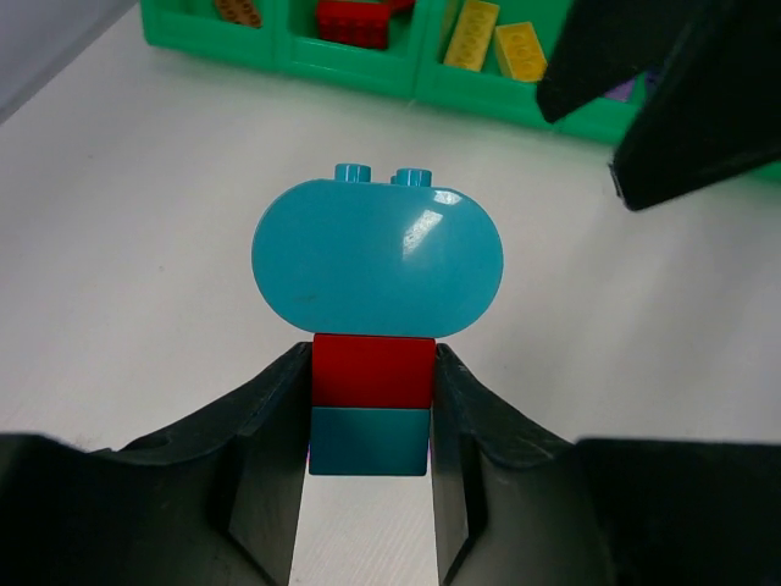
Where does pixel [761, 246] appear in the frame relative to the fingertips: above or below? Above.
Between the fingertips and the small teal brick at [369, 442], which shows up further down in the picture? The small teal brick at [369, 442].
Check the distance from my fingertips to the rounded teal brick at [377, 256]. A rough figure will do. Roughly 4cm.
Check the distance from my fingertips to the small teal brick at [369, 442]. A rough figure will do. Roughly 3cm.
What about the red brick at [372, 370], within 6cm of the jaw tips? Yes
